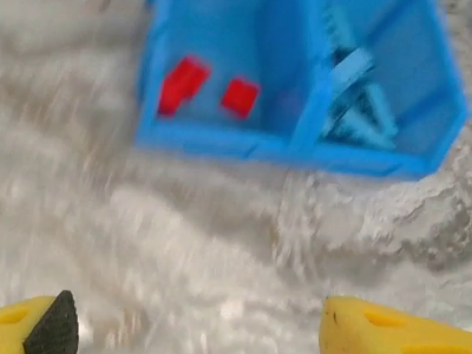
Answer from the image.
the tray near (231, 138) lateral side:
right
fingertips to the tray near (231, 138) along approach axis:
0.32 m
